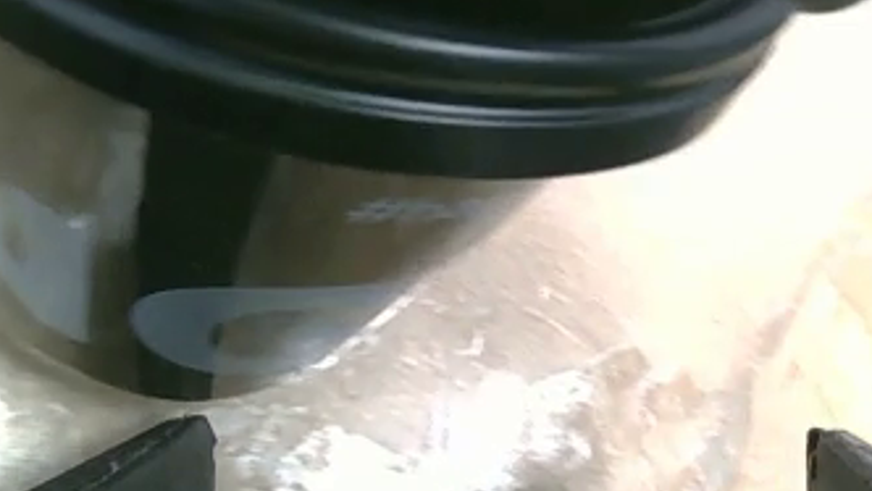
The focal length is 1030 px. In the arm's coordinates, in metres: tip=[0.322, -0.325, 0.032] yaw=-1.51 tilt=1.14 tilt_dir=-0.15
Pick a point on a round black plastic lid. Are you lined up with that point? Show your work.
Round black plastic lid: pixel (190, 17)
Going straight down, the gripper lands at: (446, 471)
Gap right in the image ≈ -0.053 m
Gap up in the image ≈ 0.014 m
Image right, in the arm's axes = (cos(yaw), sin(yaw)) = (cos(-1.51), sin(-1.51)) = (0.061, -0.998)
Image up, in the arm's axes = (-sin(yaw), cos(yaw)) = (0.998, 0.061)
Move = gap right * image right + gap up * image up = -0.053 * (0.061, -0.998) + 0.014 * (0.998, 0.061) = (0.011, 0.054) m
New position = tip + move = (0.322, -0.325) + (0.011, 0.054) = (0.333, -0.271) m
Distance to move = sqrt(0.011^2 + 0.054^2) = 0.055 m
Lined up (within 0.02 m)? 0.055 >= 0.02, so no
